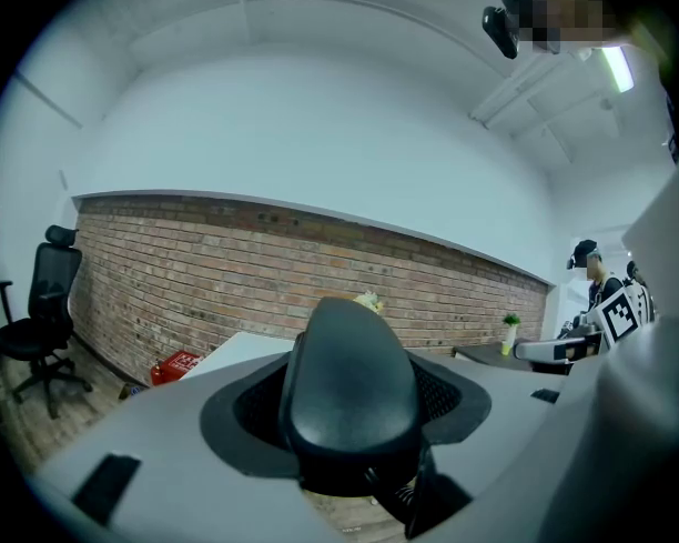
pixel (475, 262) depth estimate: 103.1 centimeters
depth of pixel (404, 318): 92.5 centimeters
pixel (497, 252) depth (from camera): 91.4 centimeters
more distant of pixel (452, 250) / pixel (263, 287): pixel (452, 250)
pixel (435, 152) z distance from camera: 82.7 centimeters
est. distance pixel (263, 287) to pixel (404, 318): 79.8 centimeters
pixel (242, 253) distance from viewpoint: 79.2 centimeters
